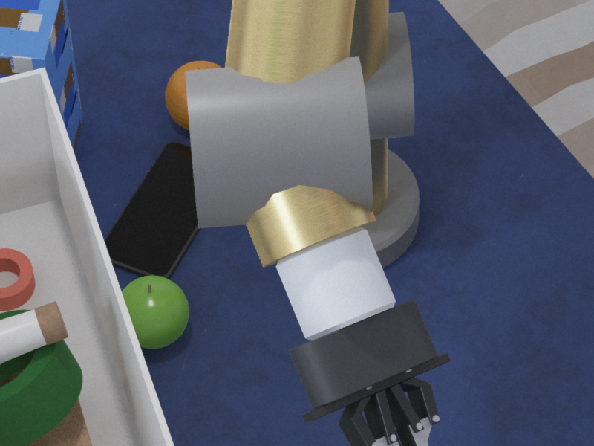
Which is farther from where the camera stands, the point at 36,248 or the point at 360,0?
the point at 36,248

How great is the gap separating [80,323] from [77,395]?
169 millimetres

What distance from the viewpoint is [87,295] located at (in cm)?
206.3

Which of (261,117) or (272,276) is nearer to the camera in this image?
(261,117)

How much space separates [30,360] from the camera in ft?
6.336

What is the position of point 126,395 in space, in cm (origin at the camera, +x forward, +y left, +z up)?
(199.3, 14.2, -14.3)

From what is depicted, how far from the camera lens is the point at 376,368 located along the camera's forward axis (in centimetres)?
151.4

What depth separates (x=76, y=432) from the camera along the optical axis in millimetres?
1916

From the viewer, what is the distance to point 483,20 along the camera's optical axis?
10.628ft

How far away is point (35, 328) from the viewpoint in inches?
72.49

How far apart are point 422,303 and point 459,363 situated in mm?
69

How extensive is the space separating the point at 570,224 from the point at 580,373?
158 mm

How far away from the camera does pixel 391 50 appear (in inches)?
75.65

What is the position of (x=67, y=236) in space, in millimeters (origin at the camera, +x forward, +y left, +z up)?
(2104, 201, -11)

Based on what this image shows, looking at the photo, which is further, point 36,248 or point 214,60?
point 214,60

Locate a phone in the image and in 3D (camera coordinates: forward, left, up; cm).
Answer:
(157, 217), at (210.8, 12.2, 0.5)

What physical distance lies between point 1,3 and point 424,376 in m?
0.478

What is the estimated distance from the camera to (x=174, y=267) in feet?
6.810
